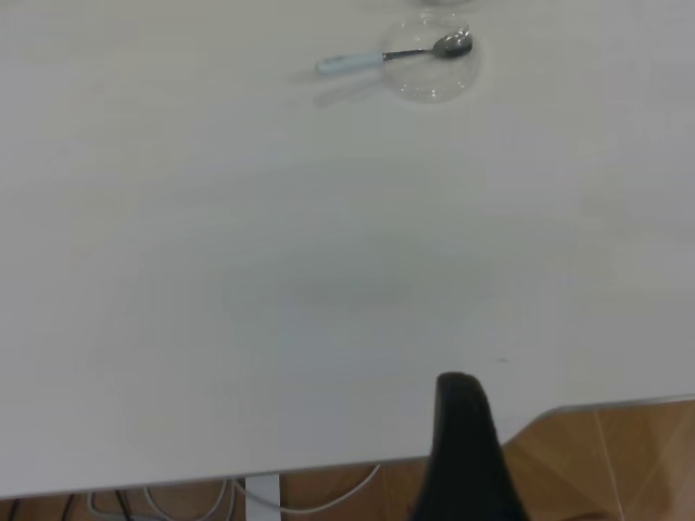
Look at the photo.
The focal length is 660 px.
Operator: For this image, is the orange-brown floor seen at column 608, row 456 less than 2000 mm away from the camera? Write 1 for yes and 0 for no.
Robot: 1
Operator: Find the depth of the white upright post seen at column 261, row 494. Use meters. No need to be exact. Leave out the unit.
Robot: 1.20
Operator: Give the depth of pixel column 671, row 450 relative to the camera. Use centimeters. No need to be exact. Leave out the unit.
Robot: 118
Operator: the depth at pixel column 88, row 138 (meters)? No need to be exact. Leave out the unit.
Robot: 0.55
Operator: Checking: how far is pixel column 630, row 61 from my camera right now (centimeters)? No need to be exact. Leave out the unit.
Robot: 56
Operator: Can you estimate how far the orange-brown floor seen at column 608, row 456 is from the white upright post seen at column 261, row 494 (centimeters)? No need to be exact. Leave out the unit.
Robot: 62
